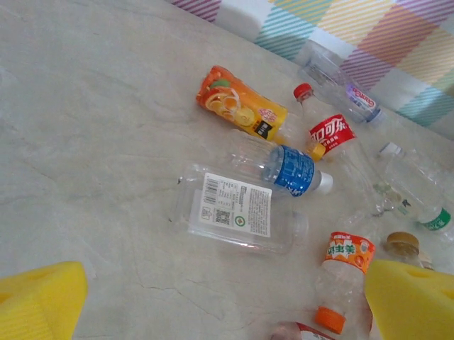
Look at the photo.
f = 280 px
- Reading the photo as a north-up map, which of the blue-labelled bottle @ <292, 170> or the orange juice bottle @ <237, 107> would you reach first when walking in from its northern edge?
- the orange juice bottle
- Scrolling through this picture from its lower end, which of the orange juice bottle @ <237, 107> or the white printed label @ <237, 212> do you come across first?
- the white printed label
